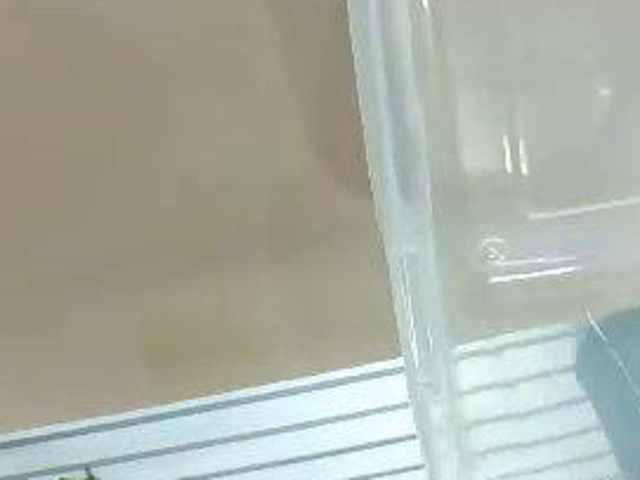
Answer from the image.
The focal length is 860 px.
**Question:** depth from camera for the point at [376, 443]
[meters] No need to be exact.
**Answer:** The depth is 0.52 m.

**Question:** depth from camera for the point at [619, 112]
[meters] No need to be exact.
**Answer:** The depth is 0.24 m.

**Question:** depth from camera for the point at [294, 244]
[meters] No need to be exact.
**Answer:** The depth is 0.26 m.

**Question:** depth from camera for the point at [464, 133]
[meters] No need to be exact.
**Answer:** The depth is 0.24 m.

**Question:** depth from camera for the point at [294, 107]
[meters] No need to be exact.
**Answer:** The depth is 0.23 m.

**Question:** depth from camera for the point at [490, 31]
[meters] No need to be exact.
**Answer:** The depth is 0.23 m.

